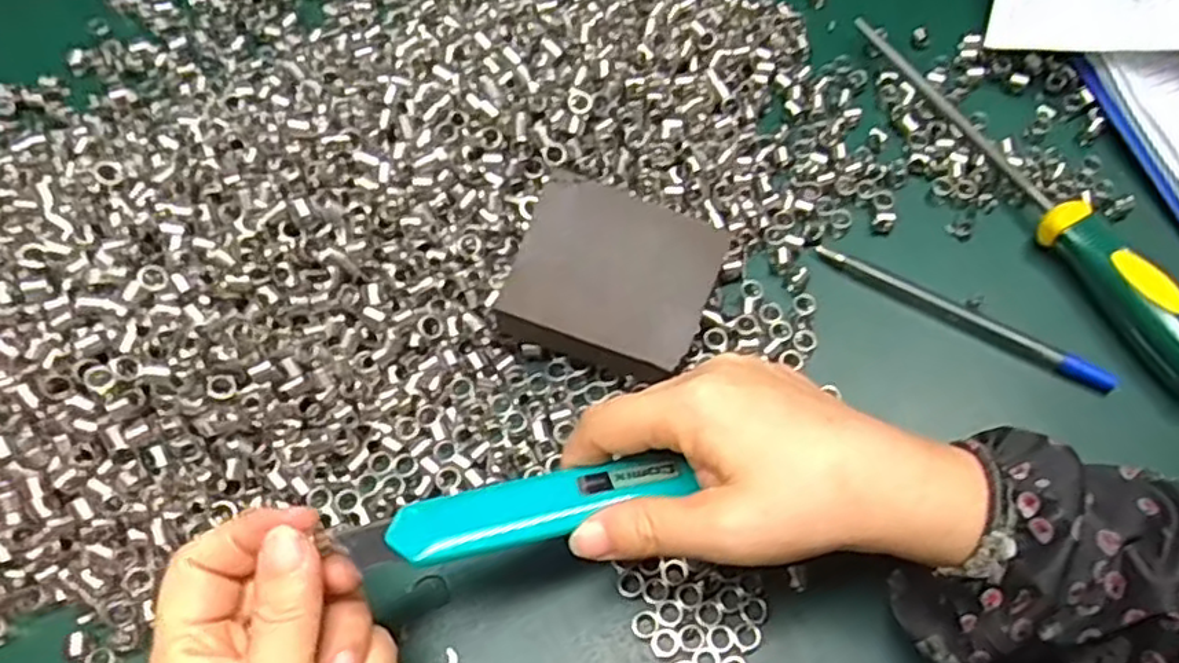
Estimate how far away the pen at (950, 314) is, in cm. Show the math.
Edge pixels: (814, 245), (1116, 388)
Real span parallel to the image plane ~ 14.9 cm
Apparent span = sqrt((1116 - 814)**2 + (388 - 245)**2) = 334 px
Focal length ~ 830 px
Depth = focal length * real span / apparent span = 830 * 14.9 / 334 = 37.0 cm
